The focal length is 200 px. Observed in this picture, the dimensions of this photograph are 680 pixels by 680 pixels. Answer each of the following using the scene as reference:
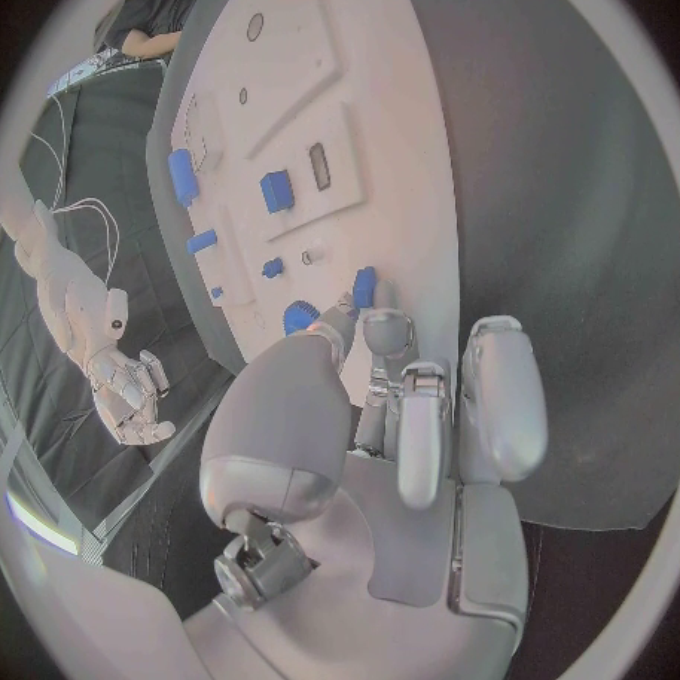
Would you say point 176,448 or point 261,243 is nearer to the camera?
point 261,243

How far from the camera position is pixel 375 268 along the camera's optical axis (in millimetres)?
135

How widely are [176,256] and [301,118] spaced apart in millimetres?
530

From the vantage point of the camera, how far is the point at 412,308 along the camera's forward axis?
13.4 centimetres

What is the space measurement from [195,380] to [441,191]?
138.1 centimetres

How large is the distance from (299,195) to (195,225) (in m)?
0.260

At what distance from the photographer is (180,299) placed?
0.896m

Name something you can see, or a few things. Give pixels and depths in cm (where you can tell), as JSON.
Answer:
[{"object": "gear", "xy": [299, 316], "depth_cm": 18.7}, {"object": "peg", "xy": [363, 286]}]

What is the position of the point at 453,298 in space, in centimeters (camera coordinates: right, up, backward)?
(7.2, 2.1, -11.5)

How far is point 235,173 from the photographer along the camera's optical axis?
167 mm

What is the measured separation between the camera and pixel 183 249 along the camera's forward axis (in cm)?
36.9

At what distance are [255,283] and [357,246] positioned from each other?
0.148 metres

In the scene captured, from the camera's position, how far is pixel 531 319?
0.299 feet

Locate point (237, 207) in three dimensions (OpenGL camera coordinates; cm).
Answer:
(-11.3, 11.5, -18.8)

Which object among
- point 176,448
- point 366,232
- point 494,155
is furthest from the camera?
point 176,448

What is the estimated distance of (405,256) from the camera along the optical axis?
4.73 inches

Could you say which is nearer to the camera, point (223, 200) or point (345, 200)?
point (345, 200)

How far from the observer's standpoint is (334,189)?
0.116 metres
